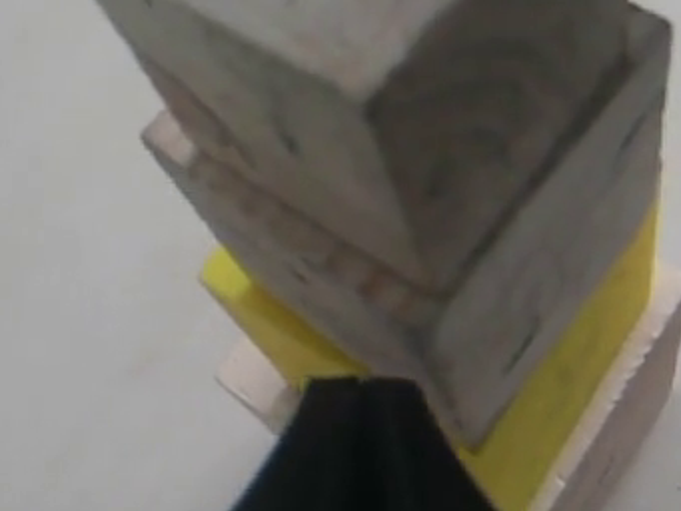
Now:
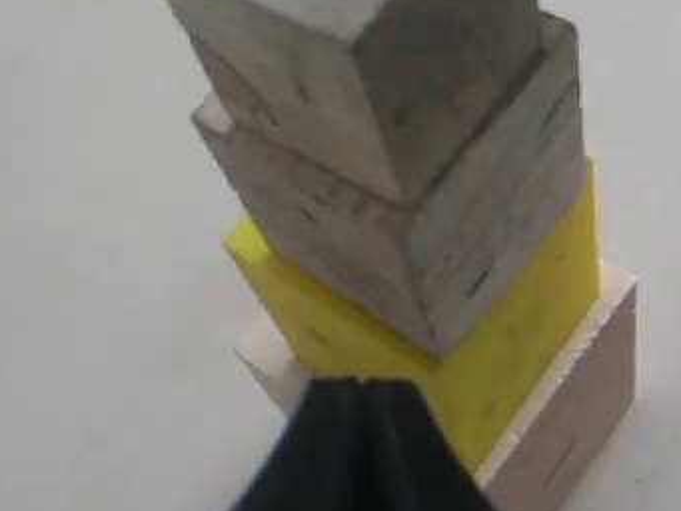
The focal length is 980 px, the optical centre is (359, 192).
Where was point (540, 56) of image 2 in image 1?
[624, 68]
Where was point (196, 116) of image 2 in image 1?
[147, 136]
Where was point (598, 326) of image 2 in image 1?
[650, 340]
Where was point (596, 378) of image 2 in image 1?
[641, 393]
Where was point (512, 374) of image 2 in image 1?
[552, 417]
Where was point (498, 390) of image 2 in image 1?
[536, 439]
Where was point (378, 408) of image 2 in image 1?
on the gripper
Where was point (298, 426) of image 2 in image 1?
on the gripper
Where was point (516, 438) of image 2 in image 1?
[553, 482]
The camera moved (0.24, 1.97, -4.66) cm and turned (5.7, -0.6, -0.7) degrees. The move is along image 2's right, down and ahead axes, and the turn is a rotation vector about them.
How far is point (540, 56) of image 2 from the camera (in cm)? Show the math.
In image 1: (624, 68)
Lens distortion: small
With the camera's turn undone = (624, 68) rotated by (-5.7, 0.6, 0.7) degrees = (634, 169)
Disparity in y = 169 - 56 = 113 px
Pixels from centre = 169 - 192 = -23 px
Depth = (focal length * move down - pixels from centre * move ahead) / disparity = (980 * 1.97 - (-23) * (-4.66)) / 113 = (1930.6 - 107.18) / 113 = 1823.42 / 113 = 16.1 cm
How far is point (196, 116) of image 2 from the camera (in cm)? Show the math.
In image 1: (147, 136)
Lens distortion: small
With the camera's turn undone = (147, 136) rotated by (-5.7, 0.6, 0.7) degrees = (158, 231)
Disparity in y = 231 - 116 = 115 px
Pixels from centre = 231 - 192 = 39 px
Depth = (focal length * move down - pixels from centre * move ahead) / disparity = (980 * 1.97 - 39 * (-4.66)) / 115 = (1930.6 - (-181.74)) / 115 = 2112.34 / 115 = 18.4 cm
